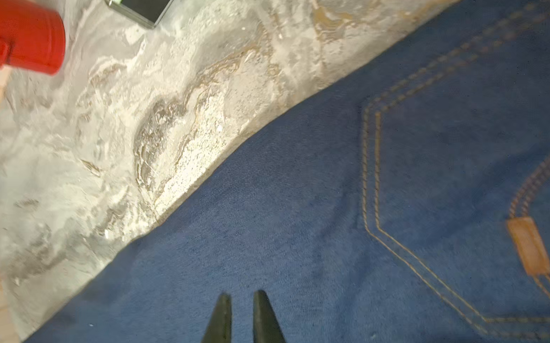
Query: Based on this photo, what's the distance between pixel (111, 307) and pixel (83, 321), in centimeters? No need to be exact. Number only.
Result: 8
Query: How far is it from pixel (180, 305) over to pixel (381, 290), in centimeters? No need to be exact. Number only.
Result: 21
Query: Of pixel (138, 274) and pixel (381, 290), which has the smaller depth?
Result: pixel (381, 290)
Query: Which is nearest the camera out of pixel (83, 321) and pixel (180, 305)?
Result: pixel (180, 305)
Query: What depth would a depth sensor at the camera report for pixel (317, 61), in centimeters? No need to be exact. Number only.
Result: 20
